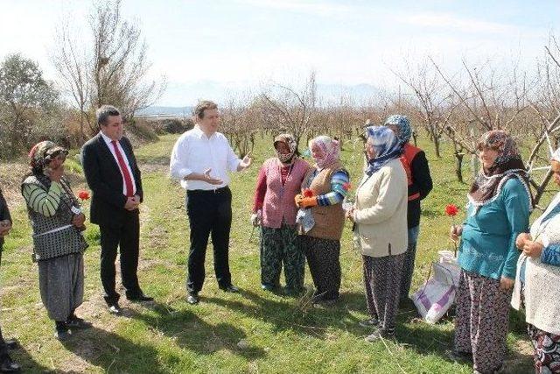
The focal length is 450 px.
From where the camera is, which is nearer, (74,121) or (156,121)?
(74,121)

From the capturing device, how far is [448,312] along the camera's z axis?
4059 mm

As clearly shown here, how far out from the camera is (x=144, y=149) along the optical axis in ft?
84.2

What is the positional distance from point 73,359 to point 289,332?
1.74 meters

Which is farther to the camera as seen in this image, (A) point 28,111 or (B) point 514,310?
(A) point 28,111

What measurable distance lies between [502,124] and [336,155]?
464 centimetres

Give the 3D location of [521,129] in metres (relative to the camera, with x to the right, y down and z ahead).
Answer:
(9.03, -2.16, 16.84)

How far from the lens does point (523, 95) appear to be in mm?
6449

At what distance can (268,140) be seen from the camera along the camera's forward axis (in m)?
31.7

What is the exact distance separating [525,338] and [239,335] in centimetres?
236

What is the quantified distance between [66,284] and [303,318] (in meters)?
2.05

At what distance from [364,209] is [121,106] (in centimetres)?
2028

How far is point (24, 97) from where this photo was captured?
18.1 metres

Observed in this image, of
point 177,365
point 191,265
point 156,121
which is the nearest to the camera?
point 177,365

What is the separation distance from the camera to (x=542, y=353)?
259 cm

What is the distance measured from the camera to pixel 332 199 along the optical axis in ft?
13.3

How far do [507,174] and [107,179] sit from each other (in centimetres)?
319

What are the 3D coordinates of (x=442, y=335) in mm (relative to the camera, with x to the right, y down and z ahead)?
(1347, 1234, 3732)

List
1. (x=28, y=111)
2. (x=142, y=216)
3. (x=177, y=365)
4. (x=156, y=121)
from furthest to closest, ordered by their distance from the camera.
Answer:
(x=156, y=121) > (x=28, y=111) > (x=142, y=216) > (x=177, y=365)

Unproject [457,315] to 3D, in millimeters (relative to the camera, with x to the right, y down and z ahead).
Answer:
(1320, 958, 3352)

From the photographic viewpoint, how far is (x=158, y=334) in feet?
12.9

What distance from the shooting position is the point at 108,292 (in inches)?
168

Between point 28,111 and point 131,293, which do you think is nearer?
point 131,293
